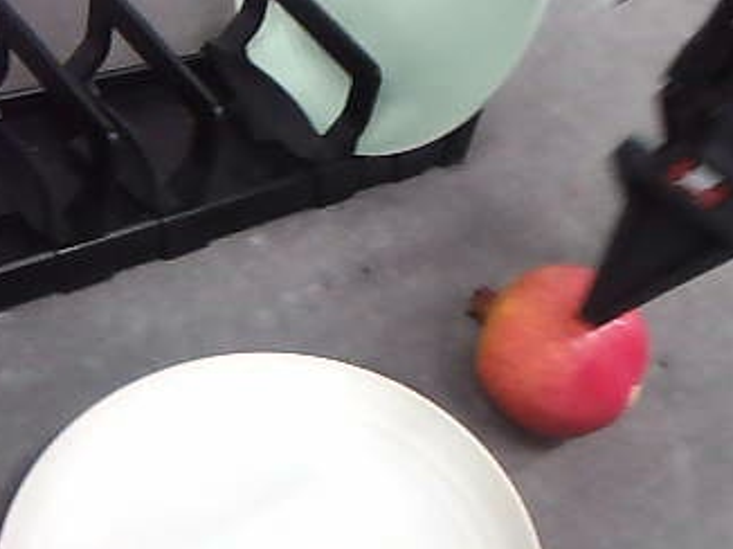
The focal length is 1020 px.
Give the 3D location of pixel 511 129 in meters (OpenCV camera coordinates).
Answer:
(0.093, -0.093, 0.654)

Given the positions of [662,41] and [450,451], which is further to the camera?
[662,41]

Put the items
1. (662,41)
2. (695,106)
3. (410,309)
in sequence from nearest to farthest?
(695,106) < (410,309) < (662,41)

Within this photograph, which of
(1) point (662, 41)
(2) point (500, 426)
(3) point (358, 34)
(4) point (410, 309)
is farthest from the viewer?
(1) point (662, 41)

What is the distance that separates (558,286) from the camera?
1.533ft

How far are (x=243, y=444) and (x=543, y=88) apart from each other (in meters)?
0.364

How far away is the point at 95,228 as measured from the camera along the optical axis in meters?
0.481

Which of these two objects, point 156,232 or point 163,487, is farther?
point 156,232

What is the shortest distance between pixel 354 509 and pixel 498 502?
6.2 centimetres

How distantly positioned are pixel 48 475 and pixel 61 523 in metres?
0.019

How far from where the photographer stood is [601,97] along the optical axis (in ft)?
2.308

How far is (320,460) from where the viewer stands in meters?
0.448

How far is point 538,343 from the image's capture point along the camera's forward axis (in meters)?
0.451

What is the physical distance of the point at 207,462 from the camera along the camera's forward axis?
17.01 inches

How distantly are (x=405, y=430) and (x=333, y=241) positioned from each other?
5.30 inches

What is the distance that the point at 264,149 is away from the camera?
1.883ft

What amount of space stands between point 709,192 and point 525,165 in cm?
23.7

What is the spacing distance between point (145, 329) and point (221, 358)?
0.052 m

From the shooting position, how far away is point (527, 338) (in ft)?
1.487

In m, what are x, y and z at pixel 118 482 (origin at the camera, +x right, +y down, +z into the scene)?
(-0.097, 0.083, 0.412)

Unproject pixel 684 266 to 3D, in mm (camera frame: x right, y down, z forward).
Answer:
(133, -4, 419)

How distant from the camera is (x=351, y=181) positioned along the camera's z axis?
0.568 meters
